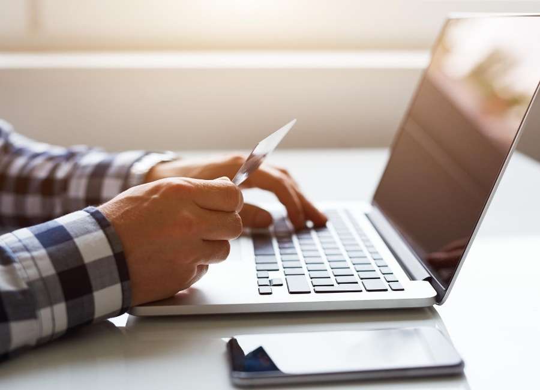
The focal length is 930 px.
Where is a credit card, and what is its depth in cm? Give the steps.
Pixel: (261, 153)
Endpoints: (233, 182), (293, 119)
Size in the image = √((293 − 233)² + (182 − 119)²) = 87 px
Physical size ≈ 6.3 cm
Depth = focal length × physical size / size in the image = 930 × 6.3 / 87 = 67.3 cm
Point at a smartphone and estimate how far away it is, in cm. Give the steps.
Pixel: (340, 356)
Endpoints: (230, 359), (455, 352)
Size in the image = √((455 − 230)² + (359 − 352)²) = 225 px
Physical size ≈ 13.7 cm
Depth = focal length × physical size / size in the image = 930 × 13.7 / 225 = 56.6 cm
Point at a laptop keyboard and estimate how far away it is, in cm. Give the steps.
Pixel: (320, 259)
Endpoints: (255, 254), (387, 265)
Size in the image = √((387 − 255)² + (265 − 254)²) = 132 px
Physical size ≈ 9.8 cm
Depth = focal length × physical size / size in the image = 930 × 9.8 / 132 = 69.0 cm
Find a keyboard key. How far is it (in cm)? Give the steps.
Pixel: (338, 288)
Endpoints: (314, 289), (361, 287)
Size in the image = √((361 − 314)² + (289 − 287)²) = 47 px
Physical size ≈ 3.2 cm
Depth = focal length × physical size / size in the image = 930 × 3.2 / 47 = 63.3 cm
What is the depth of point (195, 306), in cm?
62.0
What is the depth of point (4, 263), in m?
0.59
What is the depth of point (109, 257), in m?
0.61
